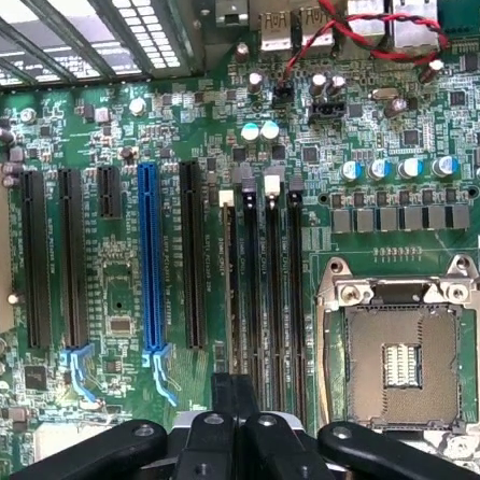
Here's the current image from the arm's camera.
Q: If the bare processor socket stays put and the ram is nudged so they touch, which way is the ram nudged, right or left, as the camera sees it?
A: right
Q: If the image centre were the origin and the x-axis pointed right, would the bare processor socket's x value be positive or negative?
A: positive
